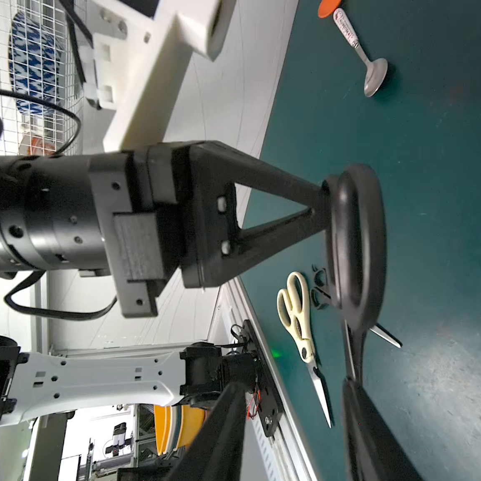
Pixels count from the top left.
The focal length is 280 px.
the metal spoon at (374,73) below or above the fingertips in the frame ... above
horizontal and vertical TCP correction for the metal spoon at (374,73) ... 106 mm to the right / 109 mm up
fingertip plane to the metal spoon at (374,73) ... 317 mm
